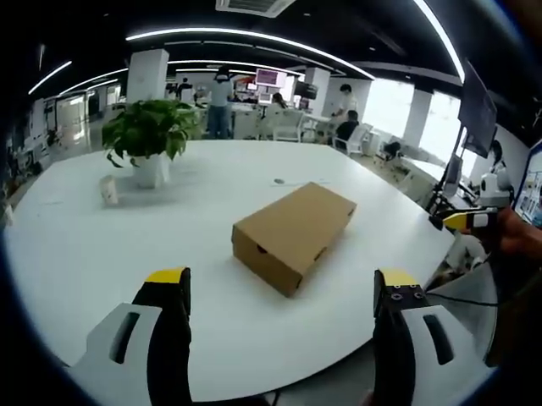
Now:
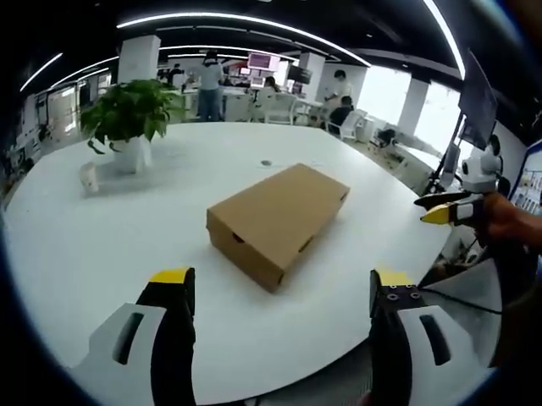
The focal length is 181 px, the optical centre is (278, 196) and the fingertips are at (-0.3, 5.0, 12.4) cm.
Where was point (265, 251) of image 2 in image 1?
[286, 260]
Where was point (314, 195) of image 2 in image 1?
[325, 212]
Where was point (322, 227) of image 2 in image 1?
[333, 239]
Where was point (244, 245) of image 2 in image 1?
[266, 255]
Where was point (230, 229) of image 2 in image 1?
[255, 242]
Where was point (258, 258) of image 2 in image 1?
[279, 266]
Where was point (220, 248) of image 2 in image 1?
[241, 258]
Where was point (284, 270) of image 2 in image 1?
[303, 276]
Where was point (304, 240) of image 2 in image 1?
[318, 250]
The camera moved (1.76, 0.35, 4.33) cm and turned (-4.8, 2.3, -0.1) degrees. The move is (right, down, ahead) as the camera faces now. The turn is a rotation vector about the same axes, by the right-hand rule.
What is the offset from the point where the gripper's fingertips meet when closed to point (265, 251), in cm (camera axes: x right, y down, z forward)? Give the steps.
Match in image 1: (286, 260)
Lens distortion: small
Without the rotation = (286, 260) rotated by (4.8, -2.3, 0.1) degrees = (279, 243)
Disparity in x = 279 - 265 = 14 px
Pixels from centre = 279 - 278 = 1 px
Depth = (focal length · move right - pixels from centre · move ahead) / disparity = (181 · 1.76 - 1 · 4.33) / 14 = (318.56 - 4.33) / 14 = 314.23 / 14 = 22.4 cm
Right of the camera ≈ -1.7 cm
Down from the camera ≈ 7.1 cm
Offset = (right, down, depth) - fingertips = (-1.7, 7.1, 22.4) - (-0.3, 5.0, 12.4) = (-1.4, 2.1, 10.0) cm
Is that point where the fingertips would close? no
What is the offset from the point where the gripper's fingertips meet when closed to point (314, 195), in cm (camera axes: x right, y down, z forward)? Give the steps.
Match in image 1: (325, 212)
Lens distortion: small
Without the rotation = (325, 212) rotated by (4.8, -2.3, 0.1) degrees = (317, 197)
Disparity in x = 317 - 314 = 3 px, too small to triangulate
Estimated depth ≈ 36.5 cm
Right of the camera ≈ 7.4 cm
Down from the camera ≈ -0.1 cm
Offset = (right, down, depth) - fingertips = (7.4, -0.1, 36.5) - (-0.3, 5.0, 12.4) = (7.7, -5.1, 24.1) cm
Is that point where the fingertips would close? no
